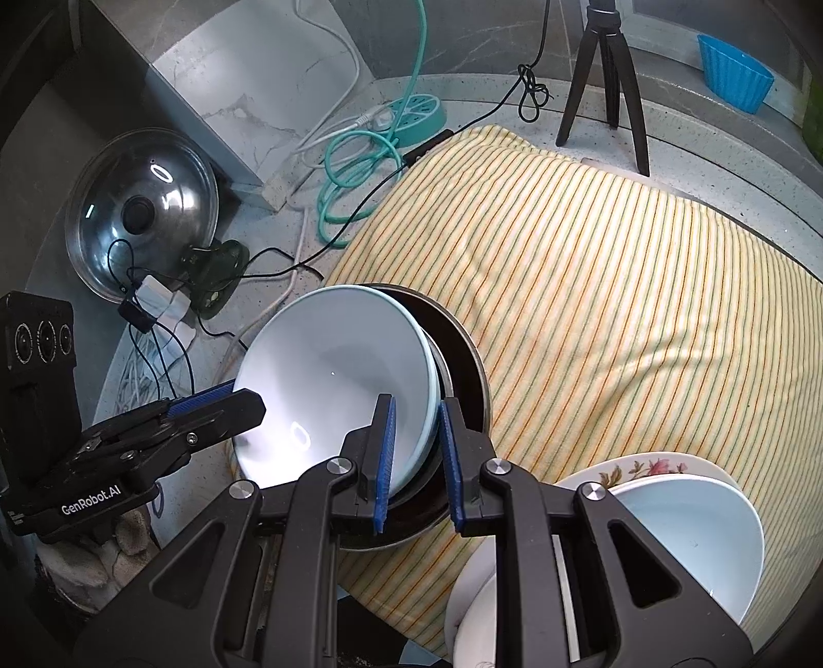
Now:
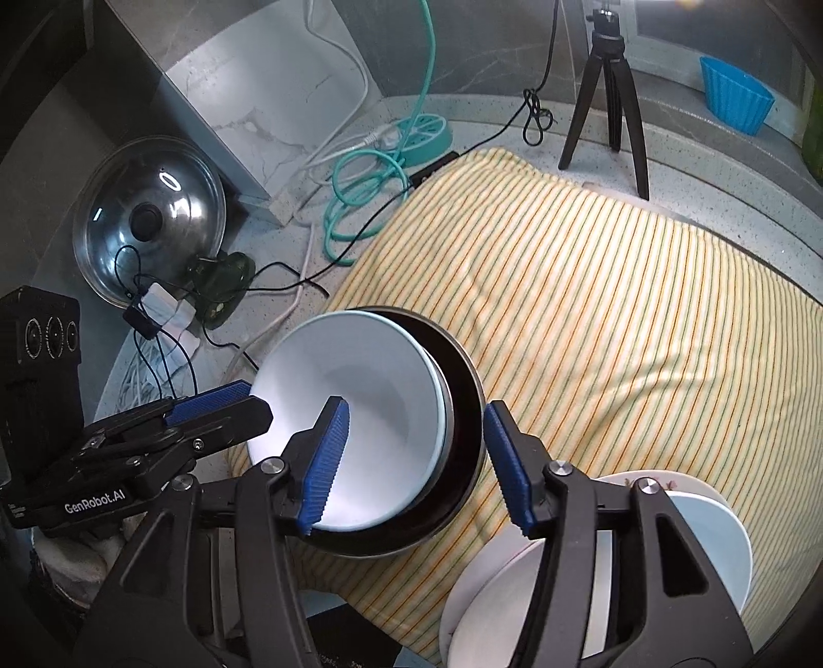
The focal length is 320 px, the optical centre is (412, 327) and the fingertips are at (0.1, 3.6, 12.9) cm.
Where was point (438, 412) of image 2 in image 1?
[429, 394]
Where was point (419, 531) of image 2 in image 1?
[423, 519]
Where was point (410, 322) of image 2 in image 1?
[406, 299]
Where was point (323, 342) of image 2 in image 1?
[313, 323]
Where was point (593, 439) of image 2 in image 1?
[600, 420]
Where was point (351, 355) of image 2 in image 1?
[343, 335]
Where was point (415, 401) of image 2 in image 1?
[411, 382]
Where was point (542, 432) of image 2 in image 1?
[547, 413]
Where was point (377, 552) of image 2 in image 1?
[376, 544]
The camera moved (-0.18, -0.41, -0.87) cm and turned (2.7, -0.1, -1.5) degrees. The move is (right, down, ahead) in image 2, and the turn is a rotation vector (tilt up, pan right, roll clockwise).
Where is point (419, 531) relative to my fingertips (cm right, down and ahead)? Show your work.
In image 1: (423, 519)
Lens distortion: too large to triangulate
Estimated depth ≈ 12.6 cm
Right of the camera ≈ 0.3 cm
Down from the camera ≈ 9.5 cm
From the fingertips = (right, down, depth) - fingertips = (0.3, 9.5, 12.6) - (0.1, 3.6, 12.9) = (0.2, 5.9, -0.3) cm
If I closed now, would that point be between the fingertips? no
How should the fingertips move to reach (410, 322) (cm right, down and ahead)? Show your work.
In image 1: (406, 299)
Lens distortion: small
Corrected for the turn = (406, 299) rotated by (-2.7, 0.1, 1.5) degrees = (407, 314)
Parallax in y = 314 - 322 = -8 px, too small to triangulate
Estimated depth ≈ 16.7 cm
Right of the camera = (x - centre x) × depth / focal length = (410 - 412) × 16.7 / 320 = -0.1 cm
Down from the camera = (y - centre y) × depth / focal length = (322 - 327) × 16.7 / 320 = -0.3 cm
From the fingertips = (right, down, depth) - fingertips = (-0.1, -0.3, 16.7) - (0.1, 3.6, 12.9) = (-0.2, -3.9, 3.8) cm
If I closed now, would that point be between the fingertips? no
